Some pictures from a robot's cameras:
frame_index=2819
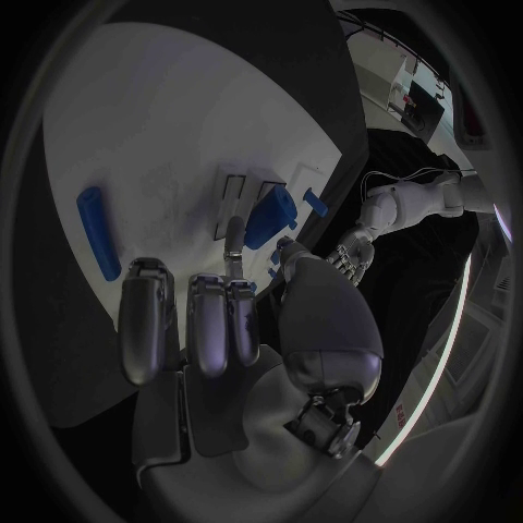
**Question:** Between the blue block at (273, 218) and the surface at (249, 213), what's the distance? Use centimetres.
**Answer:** 2.6cm.

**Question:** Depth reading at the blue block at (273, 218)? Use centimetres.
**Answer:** 13.2cm.

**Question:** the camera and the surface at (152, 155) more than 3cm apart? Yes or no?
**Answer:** Yes.

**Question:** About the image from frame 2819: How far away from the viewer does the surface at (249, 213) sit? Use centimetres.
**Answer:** 14.4cm.

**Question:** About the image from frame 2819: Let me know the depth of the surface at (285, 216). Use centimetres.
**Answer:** 12.8cm.

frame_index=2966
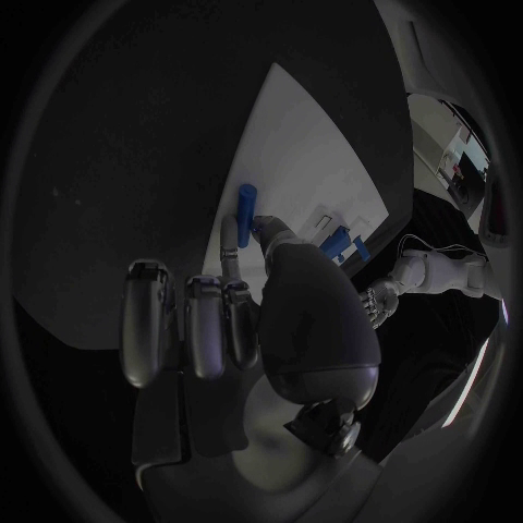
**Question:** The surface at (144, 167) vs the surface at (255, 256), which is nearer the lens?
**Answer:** The surface at (144, 167).

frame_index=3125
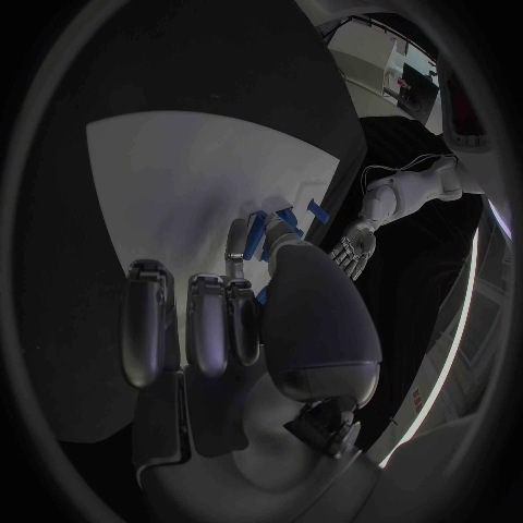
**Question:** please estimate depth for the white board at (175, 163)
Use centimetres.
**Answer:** 7.7cm.

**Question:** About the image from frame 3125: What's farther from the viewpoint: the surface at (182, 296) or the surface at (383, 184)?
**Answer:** The surface at (383, 184).

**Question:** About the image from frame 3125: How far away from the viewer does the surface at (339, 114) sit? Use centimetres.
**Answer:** 17.7cm.

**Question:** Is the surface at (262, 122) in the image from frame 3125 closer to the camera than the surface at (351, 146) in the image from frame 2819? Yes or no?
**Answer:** Yes.

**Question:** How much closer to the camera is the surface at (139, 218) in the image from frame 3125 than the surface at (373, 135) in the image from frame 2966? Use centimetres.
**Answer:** 3.4cm.

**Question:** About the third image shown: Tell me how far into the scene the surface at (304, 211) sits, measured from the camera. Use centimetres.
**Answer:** 26.6cm.

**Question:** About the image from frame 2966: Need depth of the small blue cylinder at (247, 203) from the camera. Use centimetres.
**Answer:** 10.9cm.

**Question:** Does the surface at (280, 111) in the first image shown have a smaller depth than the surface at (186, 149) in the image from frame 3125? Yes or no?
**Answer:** No.

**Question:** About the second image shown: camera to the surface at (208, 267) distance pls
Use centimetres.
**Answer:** 16.6cm.

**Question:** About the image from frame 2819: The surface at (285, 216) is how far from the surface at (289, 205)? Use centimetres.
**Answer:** 1.2cm.

